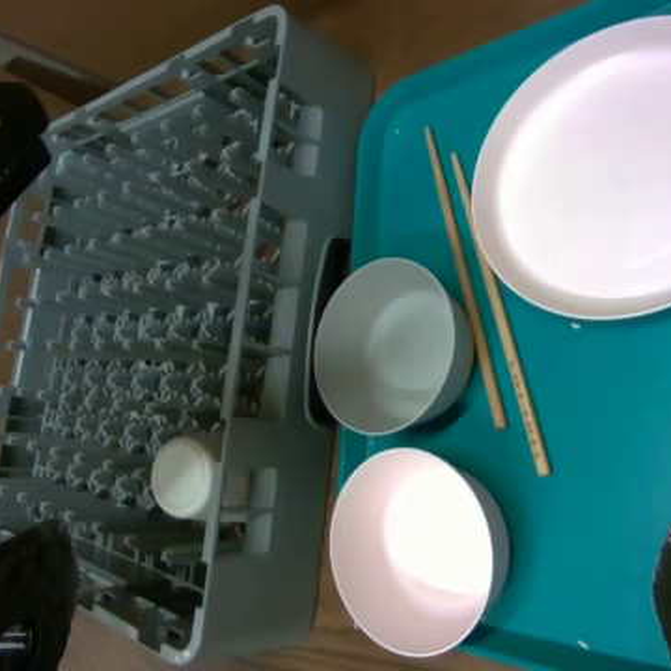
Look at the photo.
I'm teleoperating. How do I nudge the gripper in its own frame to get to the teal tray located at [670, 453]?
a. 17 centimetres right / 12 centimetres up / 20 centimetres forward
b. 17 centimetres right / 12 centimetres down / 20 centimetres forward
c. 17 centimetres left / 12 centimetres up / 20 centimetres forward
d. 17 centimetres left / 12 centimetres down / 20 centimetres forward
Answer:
b
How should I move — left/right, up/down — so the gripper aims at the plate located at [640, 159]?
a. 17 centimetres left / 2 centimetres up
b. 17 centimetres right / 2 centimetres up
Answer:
b
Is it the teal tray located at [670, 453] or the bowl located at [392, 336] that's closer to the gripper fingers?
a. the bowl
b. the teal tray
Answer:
b
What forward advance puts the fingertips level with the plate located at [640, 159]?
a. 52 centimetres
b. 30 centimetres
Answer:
b
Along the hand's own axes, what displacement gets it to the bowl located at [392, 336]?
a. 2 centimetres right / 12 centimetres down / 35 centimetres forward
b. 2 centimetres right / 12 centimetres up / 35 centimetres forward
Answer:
a
